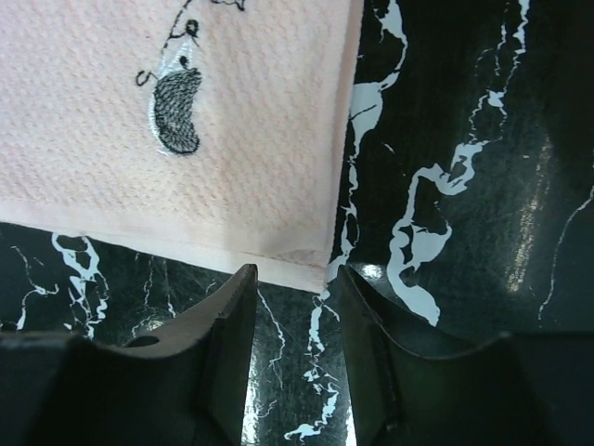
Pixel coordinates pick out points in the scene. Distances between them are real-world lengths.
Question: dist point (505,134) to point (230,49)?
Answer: 0.104 m

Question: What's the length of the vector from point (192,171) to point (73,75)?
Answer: 0.061 m

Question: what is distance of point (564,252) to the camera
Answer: 0.142 m

